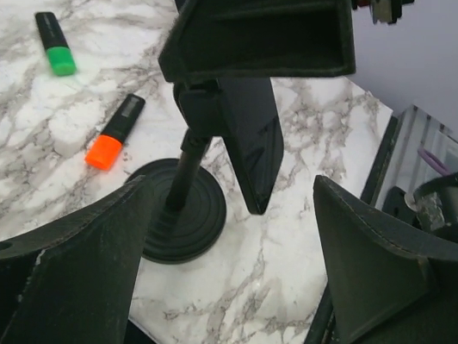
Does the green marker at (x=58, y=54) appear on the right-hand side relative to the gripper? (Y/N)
N
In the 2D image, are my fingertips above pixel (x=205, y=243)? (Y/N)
Y
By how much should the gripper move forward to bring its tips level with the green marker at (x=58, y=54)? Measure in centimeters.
approximately 25.4 cm
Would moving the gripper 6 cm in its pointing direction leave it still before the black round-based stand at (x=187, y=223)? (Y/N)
Y
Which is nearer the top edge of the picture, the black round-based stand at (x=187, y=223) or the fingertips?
the fingertips
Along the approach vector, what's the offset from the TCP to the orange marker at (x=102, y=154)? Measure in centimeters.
approximately 13.3 cm
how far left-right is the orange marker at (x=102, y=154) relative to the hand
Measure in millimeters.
left by 144 mm
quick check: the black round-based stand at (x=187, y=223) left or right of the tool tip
left
